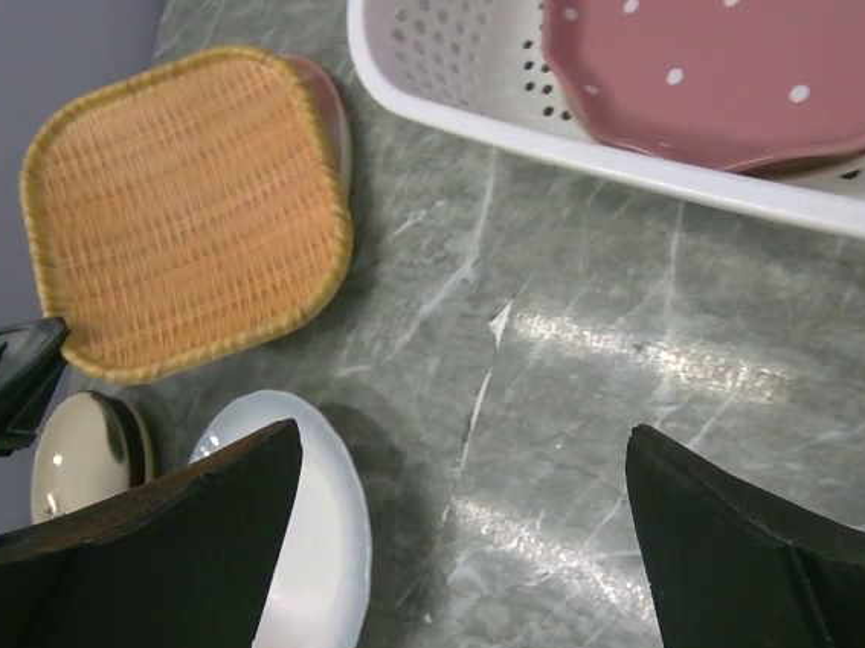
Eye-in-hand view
Along the approach axis only, how far from the fingertips to the white plastic lattice bin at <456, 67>? Measure in meters. No need to be exact. -> Close to 0.24 metres.
Work out how far the gripper fingertips are from the white plate at <318, 601>. Measure in meters. No need to be exact. -> That's about 0.25 metres.
How far must the arm move sideways so the gripper is aligned with the speckled pink plate at <728, 84>? Measure in meters. No need to be exact. -> My estimate is 0.10 metres to the right.
